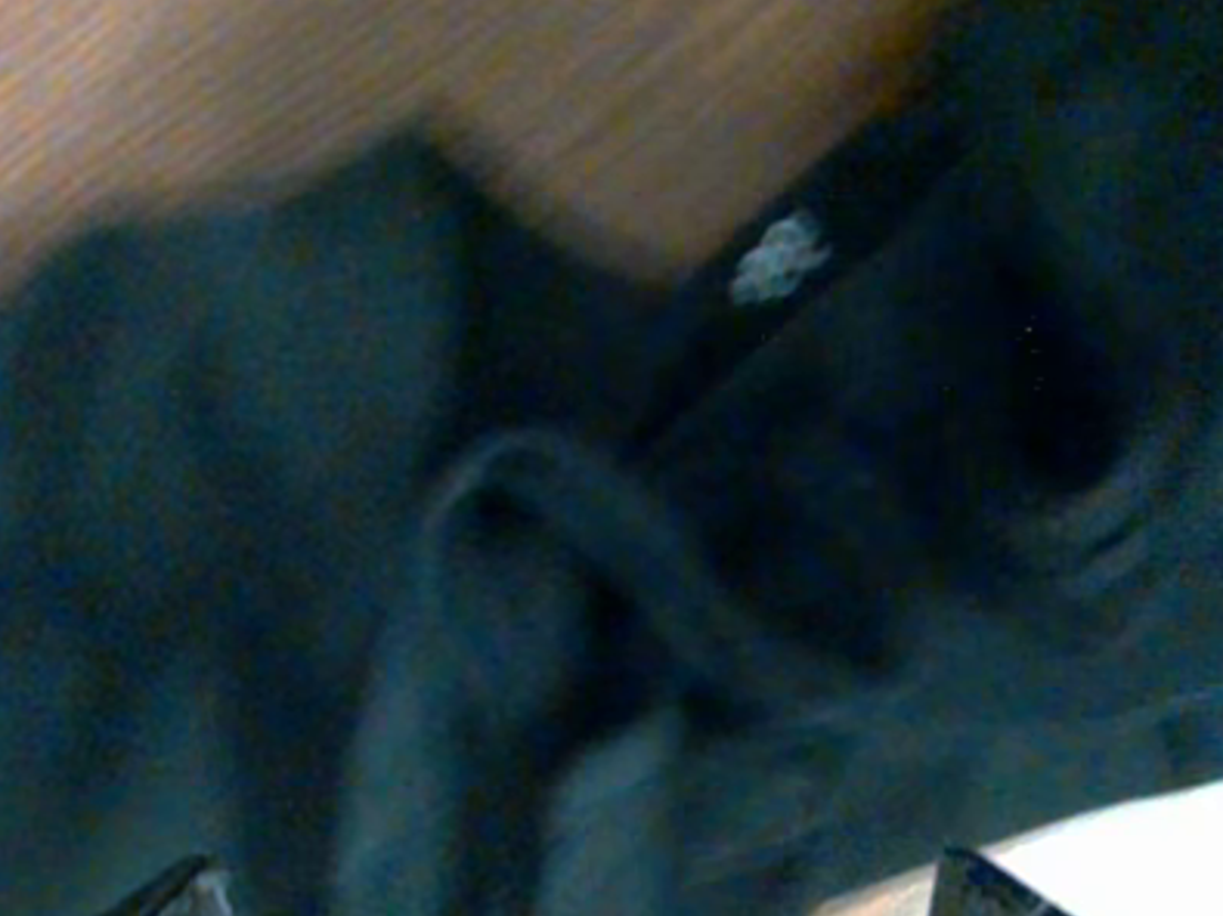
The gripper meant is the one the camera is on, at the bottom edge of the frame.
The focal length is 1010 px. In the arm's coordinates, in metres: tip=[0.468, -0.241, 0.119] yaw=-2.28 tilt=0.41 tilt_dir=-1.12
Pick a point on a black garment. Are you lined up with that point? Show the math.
Black garment: pixel (431, 570)
Going straight down, the gripper lands at: (488, 666)
Error right in the image ≈ -0.012 m
Error up in the image ≈ 0.020 m
Image right, in the arm's axes = (cos(yaw), sin(yaw)) = (cos(-2.28), sin(-2.28)) = (-0.651, -0.759)
Image up, in the arm's axes = (-sin(yaw), cos(yaw)) = (0.759, -0.651)
Move = error right × image right + error up × image up = -0.012 × (-0.651, -0.759) + 0.020 × (0.759, -0.651) = (0.023, -0.004) m
Goal = tip + move = (0.468, -0.241) + (0.023, -0.004) = (0.491, -0.245) m
Distance to move = √(0.023² + (-0.004)²) = 0.023 m
Lined up (within 0.02 m)? 0.023 ≥ 0.02, so no
